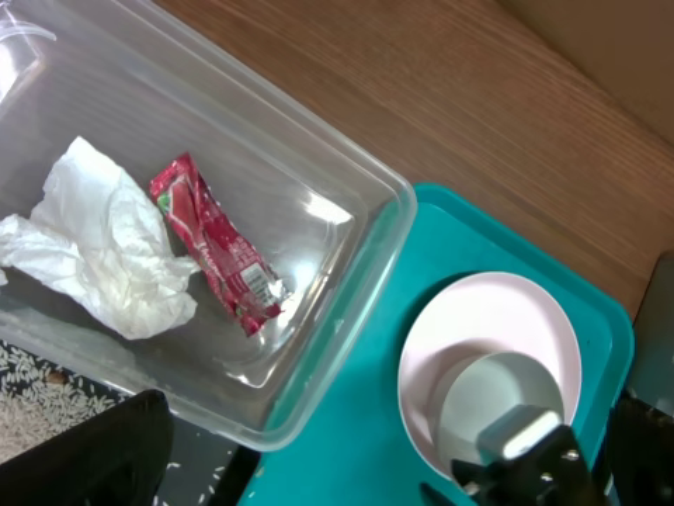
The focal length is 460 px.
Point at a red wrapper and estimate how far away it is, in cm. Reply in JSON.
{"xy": [245, 283], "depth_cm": 32.1}
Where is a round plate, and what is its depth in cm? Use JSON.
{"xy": [492, 315], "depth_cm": 42.0}
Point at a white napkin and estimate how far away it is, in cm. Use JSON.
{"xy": [89, 245], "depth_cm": 28.5}
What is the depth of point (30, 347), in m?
0.238
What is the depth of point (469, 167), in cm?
43.1
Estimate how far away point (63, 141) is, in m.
0.318
